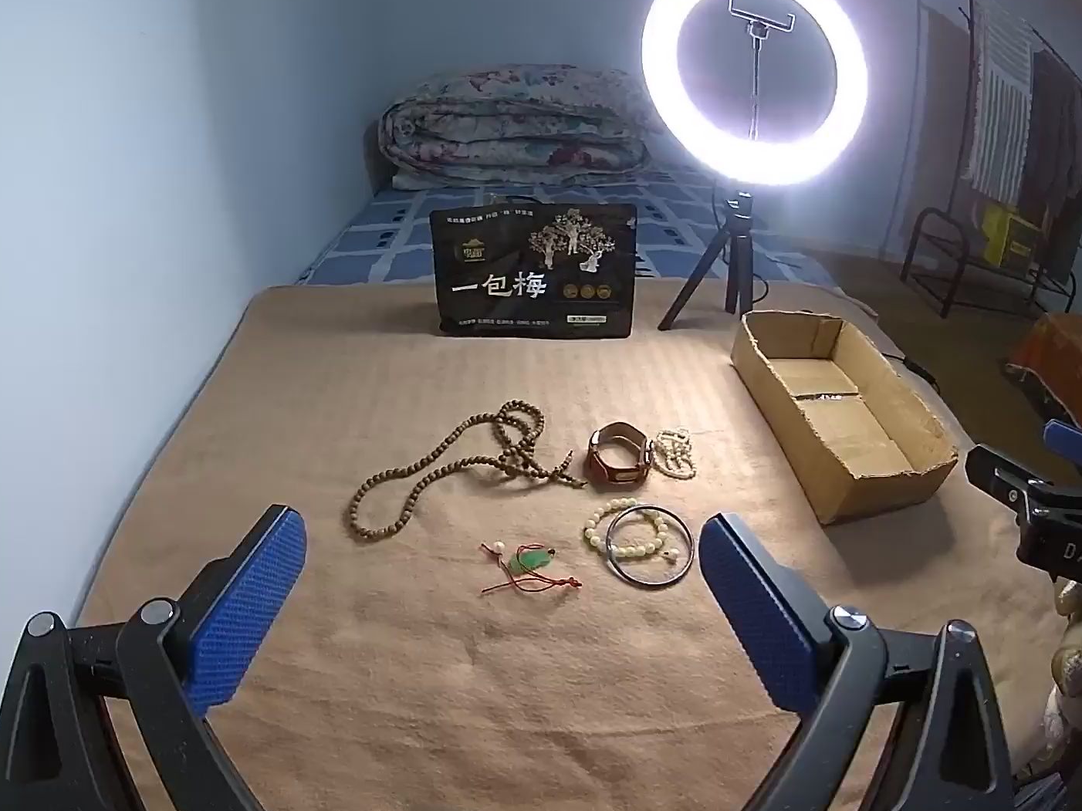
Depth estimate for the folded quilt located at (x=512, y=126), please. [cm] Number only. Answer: 109.3
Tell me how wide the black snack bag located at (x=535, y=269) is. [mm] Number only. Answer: 161
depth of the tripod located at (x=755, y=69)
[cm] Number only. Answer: 36.3
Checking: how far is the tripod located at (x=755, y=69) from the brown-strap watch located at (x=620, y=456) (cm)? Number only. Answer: 42.5
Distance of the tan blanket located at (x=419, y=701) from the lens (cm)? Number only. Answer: 24.5
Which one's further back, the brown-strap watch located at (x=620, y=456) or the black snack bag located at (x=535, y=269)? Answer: black snack bag
